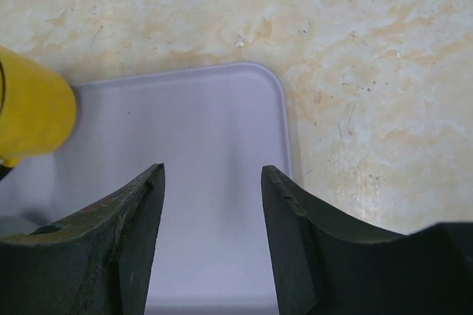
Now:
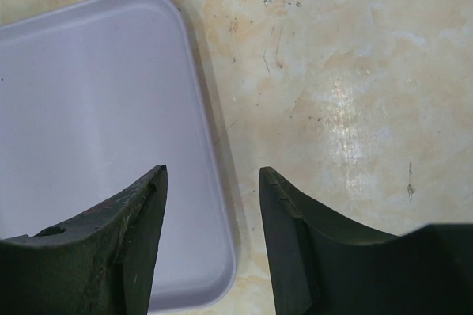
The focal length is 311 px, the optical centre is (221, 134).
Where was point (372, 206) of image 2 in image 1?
hidden
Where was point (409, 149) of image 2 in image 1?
[448, 211]
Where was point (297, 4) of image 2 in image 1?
[368, 89]
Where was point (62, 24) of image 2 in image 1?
[184, 78]
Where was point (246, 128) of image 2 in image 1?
[318, 177]
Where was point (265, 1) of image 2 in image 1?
[343, 84]
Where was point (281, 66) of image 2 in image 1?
[351, 134]
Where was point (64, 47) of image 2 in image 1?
[183, 95]
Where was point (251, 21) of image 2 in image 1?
[332, 97]
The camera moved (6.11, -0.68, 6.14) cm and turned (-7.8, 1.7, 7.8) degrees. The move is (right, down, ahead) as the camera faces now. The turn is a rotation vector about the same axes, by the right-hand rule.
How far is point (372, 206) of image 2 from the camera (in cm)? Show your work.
In image 1: hidden, so can't triangulate
Depth ≈ 20.3 cm
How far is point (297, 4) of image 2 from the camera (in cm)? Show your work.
In image 1: (368, 89)
Lens distortion: small
Without the rotation = (368, 89) rotated by (7.8, -1.7, -7.8) degrees = (351, 26)
Disparity in x = 351 - 297 = 54 px
Pixels from centre = 351 - 221 = 130 px
Depth = (focal length × move right - pixels from centre × move ahead) / disparity = (311 × 6.11 - 130 × 6.14) / 54 = (1900.21 - 798.2) / 54 = 1102.01 / 54 = 20.4 cm
